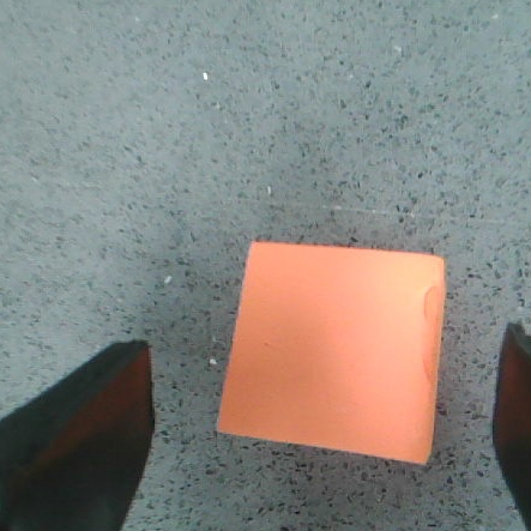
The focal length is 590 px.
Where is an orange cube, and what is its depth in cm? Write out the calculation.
Position in the image: (335, 357)
Edge pixels: (235, 329), (437, 361)
Apparent span = sqrt((437 - 235)**2 + (361 - 329)**2) = 205 px
Real span ~ 6.2 cm
Distance from the camera = focal length * real span / apparent span = 590 * 6.2 / 205 = 17.8 cm
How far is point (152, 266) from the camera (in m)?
0.259
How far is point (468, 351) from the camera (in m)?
0.224
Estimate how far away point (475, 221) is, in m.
0.237
